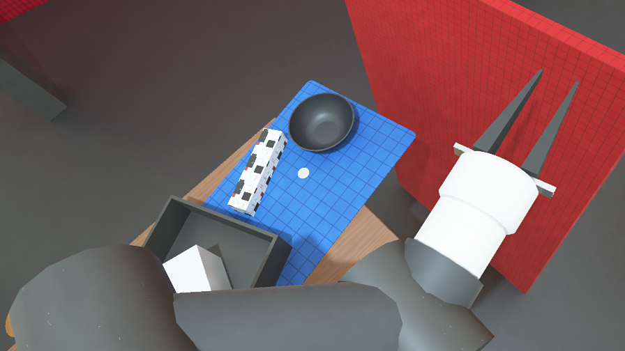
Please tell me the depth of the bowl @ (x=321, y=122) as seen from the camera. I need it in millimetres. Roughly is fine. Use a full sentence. The bowl @ (x=321, y=122) has a depth from the camera of 910 millimetres.
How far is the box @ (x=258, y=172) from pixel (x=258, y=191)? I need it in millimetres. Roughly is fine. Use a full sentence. Taking depth into account, the box @ (x=258, y=172) and pixel (x=258, y=191) are 39 millimetres apart.
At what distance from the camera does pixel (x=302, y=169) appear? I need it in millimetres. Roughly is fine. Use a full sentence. The picture puts pixel (x=302, y=169) at a depth of 876 millimetres.
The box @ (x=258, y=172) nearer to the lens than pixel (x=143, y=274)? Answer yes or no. No
